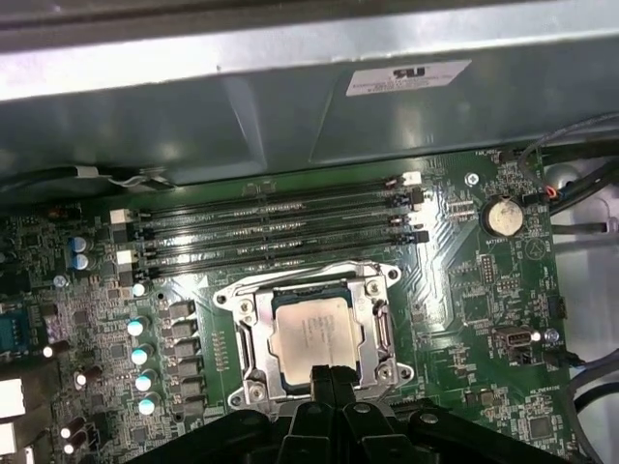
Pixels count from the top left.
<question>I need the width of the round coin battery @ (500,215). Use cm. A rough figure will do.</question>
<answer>2 centimetres.</answer>
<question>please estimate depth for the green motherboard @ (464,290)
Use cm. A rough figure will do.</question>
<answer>22 centimetres.</answer>
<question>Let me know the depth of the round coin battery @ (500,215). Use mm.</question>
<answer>210 millimetres.</answer>
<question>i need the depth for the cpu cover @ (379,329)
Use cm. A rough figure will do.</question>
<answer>21 centimetres.</answer>
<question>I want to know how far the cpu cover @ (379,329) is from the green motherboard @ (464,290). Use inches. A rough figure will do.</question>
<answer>2 inches.</answer>
